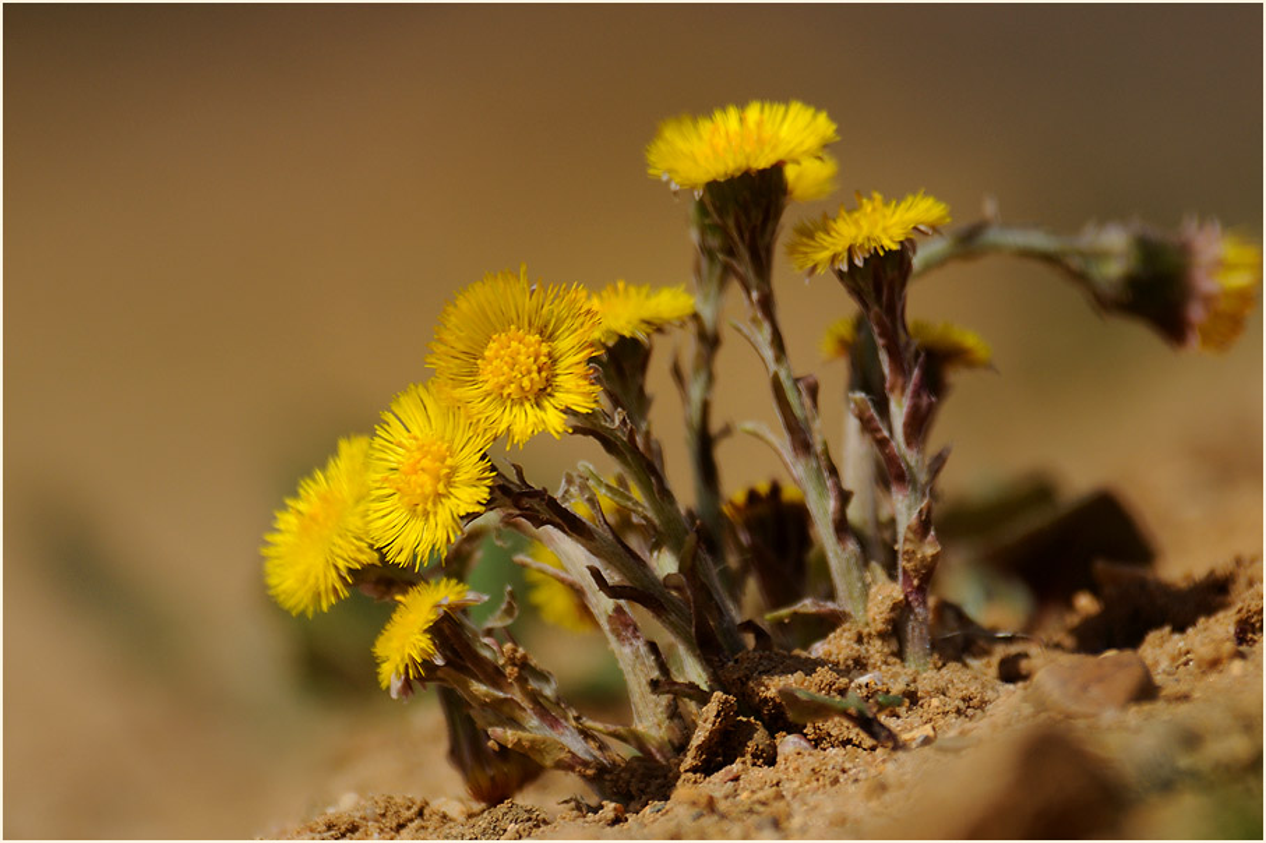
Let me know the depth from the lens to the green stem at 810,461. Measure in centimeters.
Around 23 cm.
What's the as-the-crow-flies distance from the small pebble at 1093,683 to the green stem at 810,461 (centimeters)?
Around 5 cm.
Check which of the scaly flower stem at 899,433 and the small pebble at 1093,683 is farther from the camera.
The scaly flower stem.
